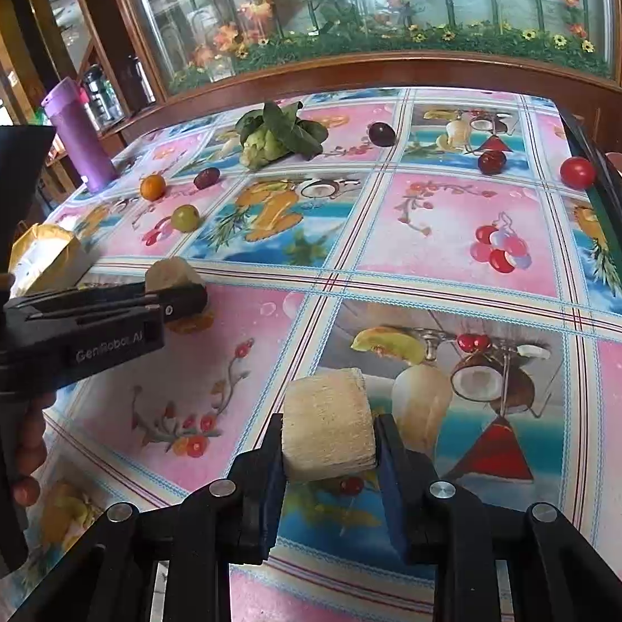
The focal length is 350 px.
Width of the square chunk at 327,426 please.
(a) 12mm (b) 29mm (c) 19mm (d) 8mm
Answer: (b) 29mm
